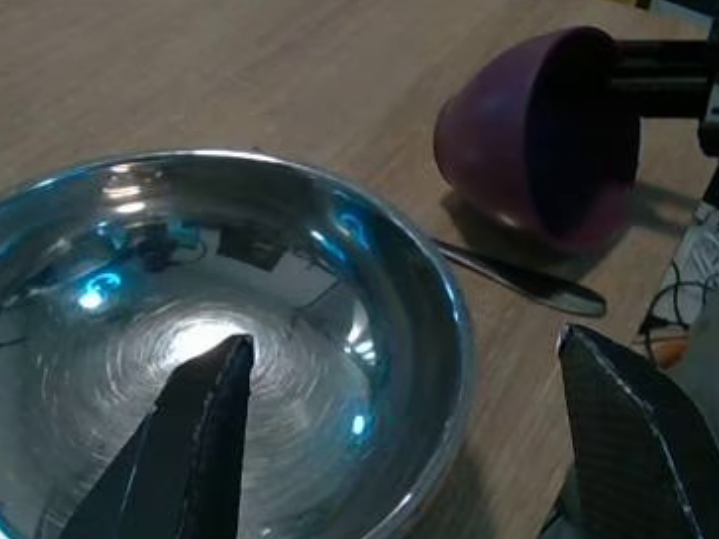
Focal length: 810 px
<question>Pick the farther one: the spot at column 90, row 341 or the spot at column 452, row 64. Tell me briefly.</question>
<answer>The spot at column 452, row 64 is further away.</answer>
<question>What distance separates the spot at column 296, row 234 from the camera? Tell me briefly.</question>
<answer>It's 0.288 m away.</answer>
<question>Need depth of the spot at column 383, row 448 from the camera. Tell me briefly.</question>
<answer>Its depth is about 0.236 m.</answer>
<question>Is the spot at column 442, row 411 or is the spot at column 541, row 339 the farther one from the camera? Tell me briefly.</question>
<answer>The spot at column 541, row 339 is farther.</answer>
